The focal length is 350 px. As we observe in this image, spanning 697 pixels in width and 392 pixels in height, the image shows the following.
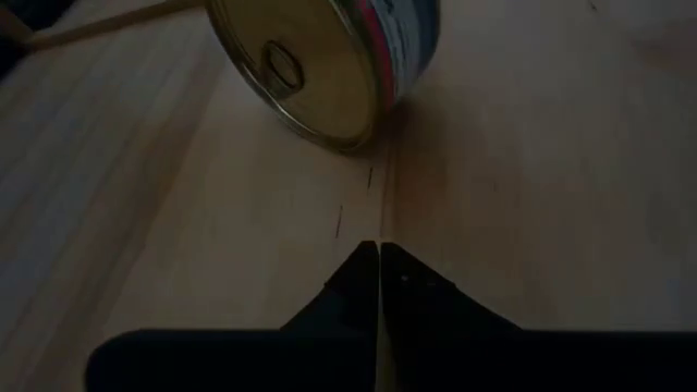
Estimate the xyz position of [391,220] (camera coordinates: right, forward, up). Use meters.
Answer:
(0.014, 0.126, -0.008)

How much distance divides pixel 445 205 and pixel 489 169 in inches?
0.82

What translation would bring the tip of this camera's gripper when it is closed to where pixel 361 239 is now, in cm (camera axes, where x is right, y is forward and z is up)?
(-0.7, 1.6, 0.5)

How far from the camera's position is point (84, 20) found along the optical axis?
13.37 inches

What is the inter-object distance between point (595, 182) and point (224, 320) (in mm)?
131

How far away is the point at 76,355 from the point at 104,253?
0.045 m

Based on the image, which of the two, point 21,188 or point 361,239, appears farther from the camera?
point 21,188

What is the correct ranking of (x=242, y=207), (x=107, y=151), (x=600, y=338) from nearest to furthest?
(x=600, y=338)
(x=242, y=207)
(x=107, y=151)

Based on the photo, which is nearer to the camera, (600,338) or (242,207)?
(600,338)

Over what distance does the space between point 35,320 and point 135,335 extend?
0.165m

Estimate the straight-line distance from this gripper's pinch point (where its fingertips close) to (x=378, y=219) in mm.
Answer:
22

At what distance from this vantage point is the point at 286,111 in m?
0.153

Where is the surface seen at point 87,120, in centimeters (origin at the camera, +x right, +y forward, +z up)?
(-17.8, 23.6, 5.4)

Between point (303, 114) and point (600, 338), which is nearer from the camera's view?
point (600, 338)

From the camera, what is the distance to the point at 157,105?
221mm

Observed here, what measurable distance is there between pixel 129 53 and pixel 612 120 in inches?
12.67

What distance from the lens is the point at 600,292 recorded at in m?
0.094

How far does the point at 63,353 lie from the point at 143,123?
5.21 inches

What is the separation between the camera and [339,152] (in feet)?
0.496

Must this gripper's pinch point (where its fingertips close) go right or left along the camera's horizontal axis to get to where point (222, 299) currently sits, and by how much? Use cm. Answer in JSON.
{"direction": "left", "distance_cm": 5.7}

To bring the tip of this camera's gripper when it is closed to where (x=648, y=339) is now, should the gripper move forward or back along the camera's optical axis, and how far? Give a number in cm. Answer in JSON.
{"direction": "back", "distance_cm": 7.3}

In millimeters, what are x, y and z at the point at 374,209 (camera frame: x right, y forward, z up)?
(8, 130, -4)

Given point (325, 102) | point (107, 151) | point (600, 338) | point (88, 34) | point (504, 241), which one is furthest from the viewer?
point (88, 34)

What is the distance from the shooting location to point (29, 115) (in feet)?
0.871

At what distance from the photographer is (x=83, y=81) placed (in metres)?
0.273

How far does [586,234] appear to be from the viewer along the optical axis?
0.338 feet

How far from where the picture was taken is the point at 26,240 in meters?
0.182
